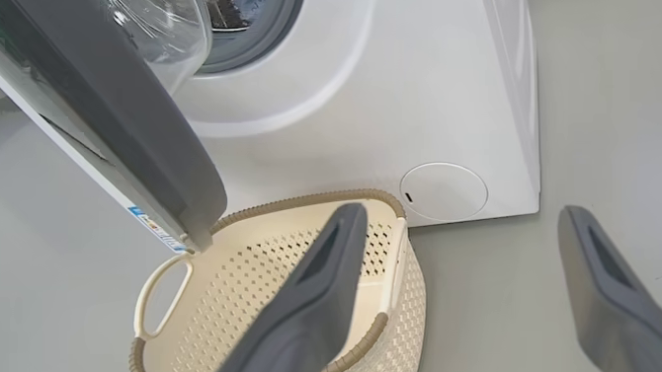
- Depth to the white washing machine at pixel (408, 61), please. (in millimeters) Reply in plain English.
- 444mm.
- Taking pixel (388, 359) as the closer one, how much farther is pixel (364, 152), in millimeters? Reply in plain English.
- Pixel (364, 152) sits 113mm further back.
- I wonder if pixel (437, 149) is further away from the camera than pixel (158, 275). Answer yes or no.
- no
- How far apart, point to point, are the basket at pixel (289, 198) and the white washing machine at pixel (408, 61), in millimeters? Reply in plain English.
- I get 224mm.
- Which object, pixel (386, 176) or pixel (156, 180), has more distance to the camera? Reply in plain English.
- That would be pixel (386, 176).
